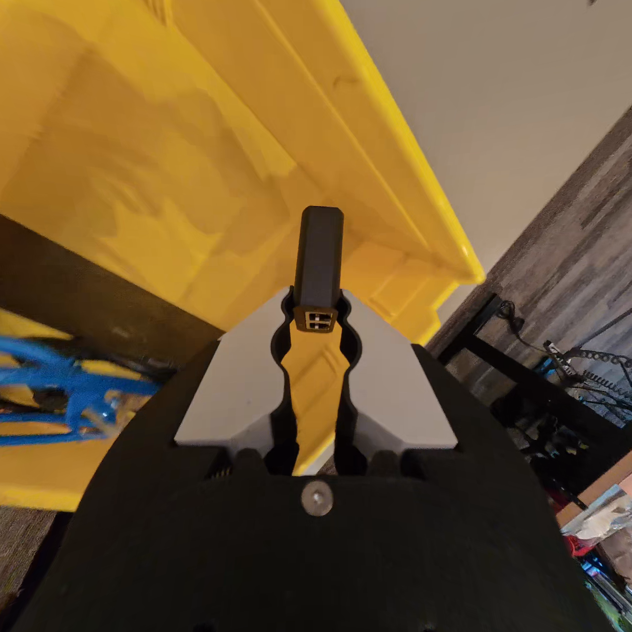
- Give me the depth of the switch @ (319, 260). (Unit: inches) Round it.
- 5 in
- The spot at pixel (302, 322) vs the spot at pixel (596, 504): is the first one farther from the camera? (yes/no)
- no
- Is the spot at pixel (182, 326) farther from the camera than the spot at pixel (326, 250), or is it the other way around?
- the spot at pixel (182, 326)
- Could you estimate how far the spot at pixel (269, 169) is from the camera in inches? Round it.
- 7 in
